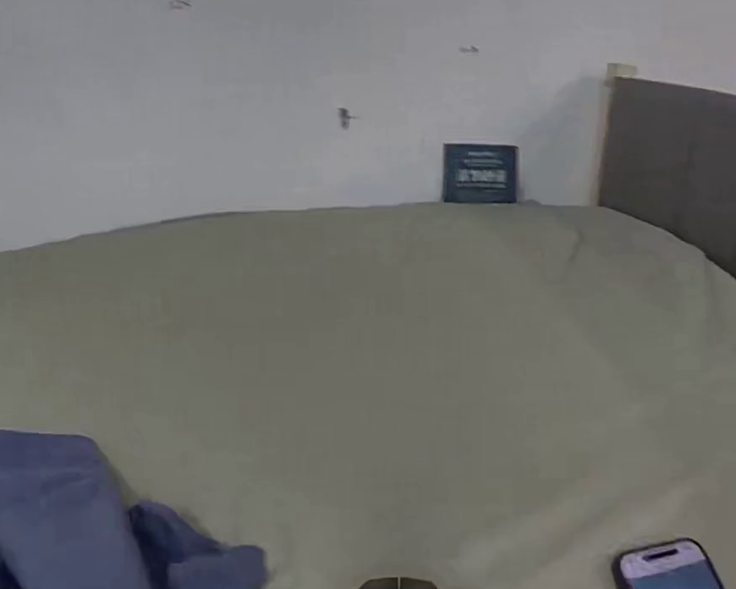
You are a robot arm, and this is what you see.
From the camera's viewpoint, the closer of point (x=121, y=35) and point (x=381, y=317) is point (x=381, y=317).
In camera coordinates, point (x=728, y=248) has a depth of 59.9 cm.
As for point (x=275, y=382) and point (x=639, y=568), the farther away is point (x=275, y=382).
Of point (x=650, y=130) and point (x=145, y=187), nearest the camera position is point (x=650, y=130).
